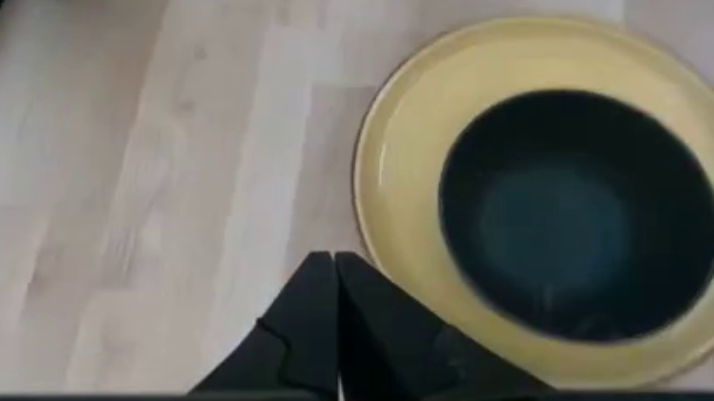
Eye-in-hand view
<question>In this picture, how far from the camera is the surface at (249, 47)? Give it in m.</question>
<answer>Estimated at 0.454 m.</answer>
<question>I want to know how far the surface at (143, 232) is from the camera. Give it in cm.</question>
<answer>I'd say 40.6 cm.</answer>
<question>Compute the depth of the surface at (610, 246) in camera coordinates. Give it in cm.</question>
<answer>Roughly 35.3 cm from the viewpoint.</answer>
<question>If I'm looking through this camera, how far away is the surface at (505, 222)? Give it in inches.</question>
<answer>Somewhere near 14.1 in.</answer>
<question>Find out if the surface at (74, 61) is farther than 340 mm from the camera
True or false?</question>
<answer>true</answer>
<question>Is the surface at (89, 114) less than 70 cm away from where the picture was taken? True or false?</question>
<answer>true</answer>
